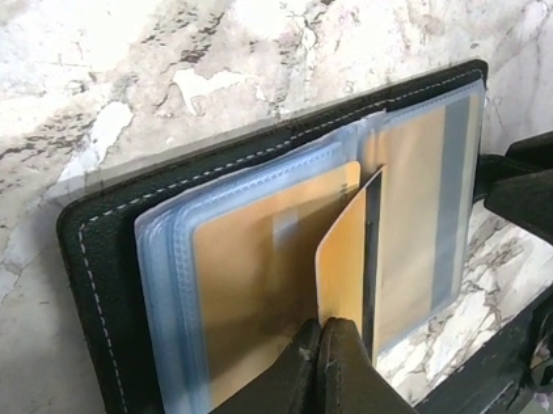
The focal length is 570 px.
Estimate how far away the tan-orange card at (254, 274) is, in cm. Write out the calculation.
True span ≈ 5.6 cm
Endpoints: (213, 401), (282, 190)
Apparent span = √((282 - 213)² + (401 - 190)²) = 222 px
Distance = focal length · true span / apparent span = 570 · 5.6 / 222 = 14.4 cm
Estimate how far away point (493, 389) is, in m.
0.386
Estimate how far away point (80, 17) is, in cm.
9.5
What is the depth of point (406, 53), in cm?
16.9
